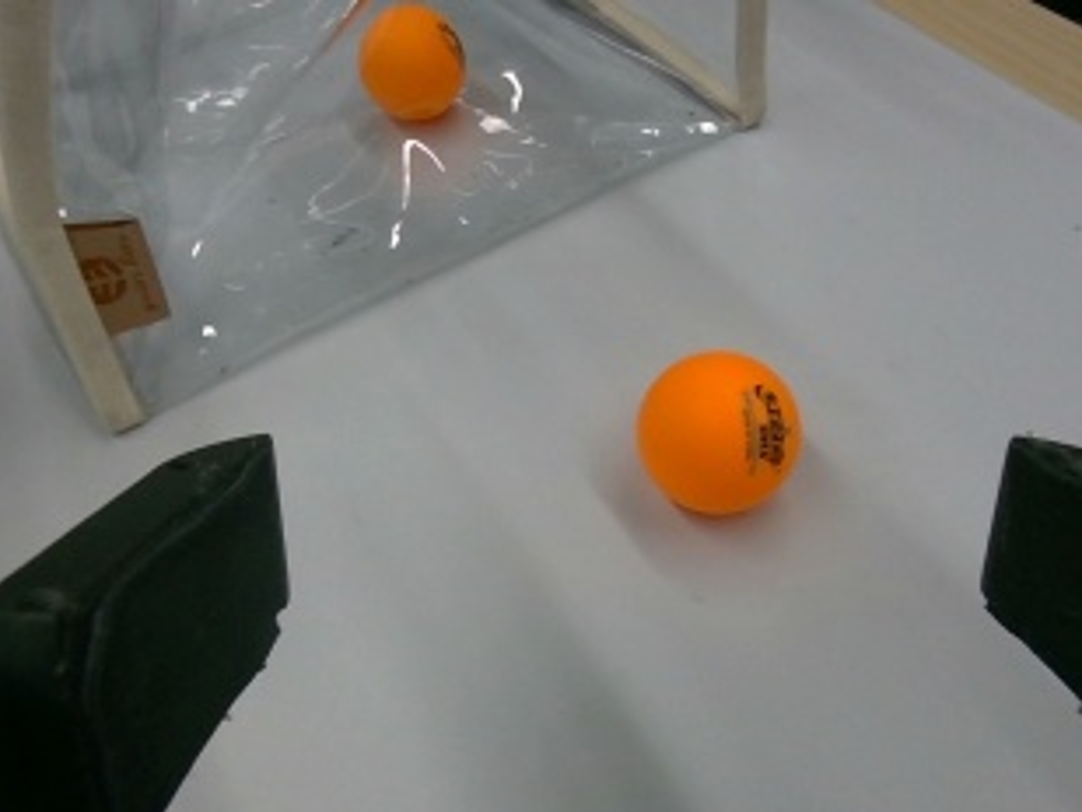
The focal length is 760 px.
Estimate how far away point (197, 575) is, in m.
0.068
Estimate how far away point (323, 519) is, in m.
0.201
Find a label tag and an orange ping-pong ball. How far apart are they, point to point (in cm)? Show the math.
Label tag: pixel (110, 243), depth ≈ 19.8 cm
Orange ping-pong ball: pixel (716, 414), depth ≈ 17.3 cm
Offset across the image ≈ 16.0 cm
Depth offset = 19.8 − 17.3 = 2.5 cm
Total distance = √(offset across the image² + depth offset²) = √(16.0² + 2.5²) = 16.2 cm
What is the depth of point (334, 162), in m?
0.288
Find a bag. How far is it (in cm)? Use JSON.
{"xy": [222, 201], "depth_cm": 27.7}
